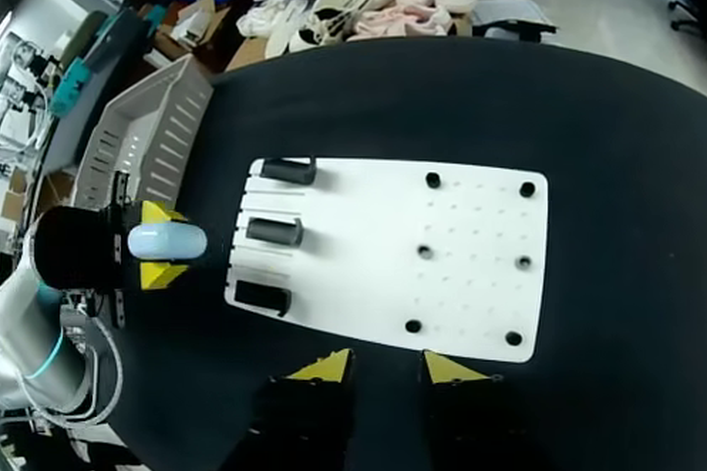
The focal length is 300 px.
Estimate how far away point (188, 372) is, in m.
0.29
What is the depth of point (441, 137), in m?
0.27
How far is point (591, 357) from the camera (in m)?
0.20
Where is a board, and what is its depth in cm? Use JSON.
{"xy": [474, 295], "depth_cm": 22.8}
